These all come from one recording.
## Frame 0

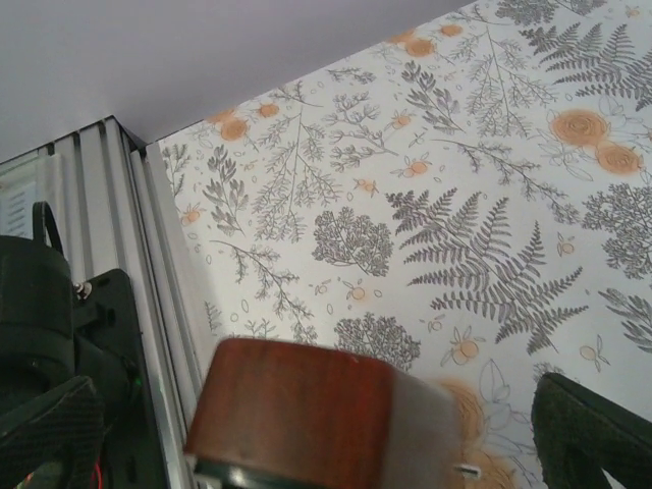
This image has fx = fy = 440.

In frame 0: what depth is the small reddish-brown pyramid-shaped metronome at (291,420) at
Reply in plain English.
7.9 cm from the camera.
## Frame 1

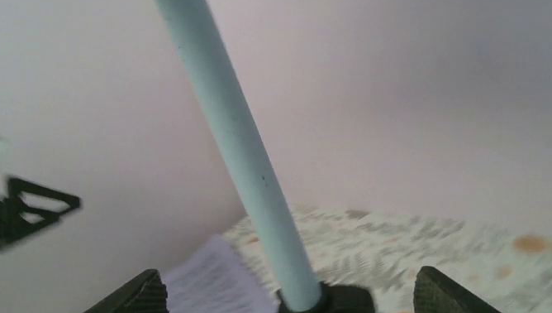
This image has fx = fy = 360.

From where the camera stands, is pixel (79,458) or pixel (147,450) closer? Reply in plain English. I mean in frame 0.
Pixel (79,458) is nearer.
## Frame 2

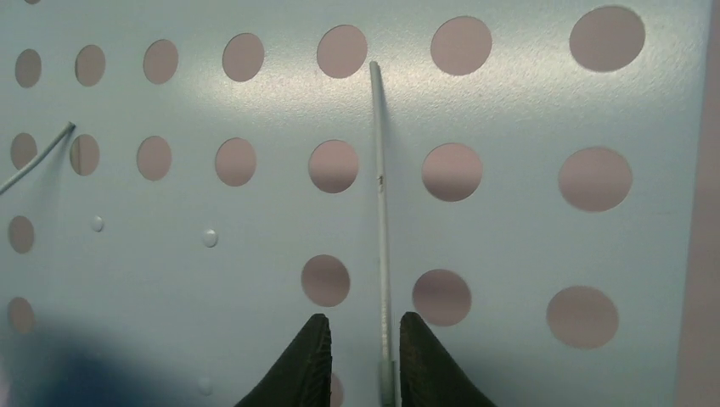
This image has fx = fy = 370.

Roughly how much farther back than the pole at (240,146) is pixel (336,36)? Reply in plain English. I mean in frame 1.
Pixel (336,36) sits 42.8 cm further back.
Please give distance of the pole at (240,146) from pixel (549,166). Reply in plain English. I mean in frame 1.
Best guess: 47.6 cm.
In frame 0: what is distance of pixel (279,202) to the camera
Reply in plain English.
It's about 36.8 cm away.
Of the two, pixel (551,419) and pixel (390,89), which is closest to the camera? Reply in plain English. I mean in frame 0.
Pretty sure it's pixel (551,419).
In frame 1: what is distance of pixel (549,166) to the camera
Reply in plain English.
Roughly 44.8 cm.
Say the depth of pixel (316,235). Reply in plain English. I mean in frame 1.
Roughly 70.2 cm.
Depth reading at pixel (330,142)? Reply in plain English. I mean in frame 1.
Somewhere near 69.6 cm.
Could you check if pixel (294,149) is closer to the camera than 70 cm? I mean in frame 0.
yes
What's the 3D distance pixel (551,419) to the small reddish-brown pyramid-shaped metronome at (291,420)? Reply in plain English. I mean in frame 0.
Looks like 5.3 cm.
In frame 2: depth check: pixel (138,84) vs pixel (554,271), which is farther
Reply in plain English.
Pixel (138,84) is farther.
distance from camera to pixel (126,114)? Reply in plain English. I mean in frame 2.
I'd say 16.4 cm.
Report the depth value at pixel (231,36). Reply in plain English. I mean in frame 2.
14.8 cm.
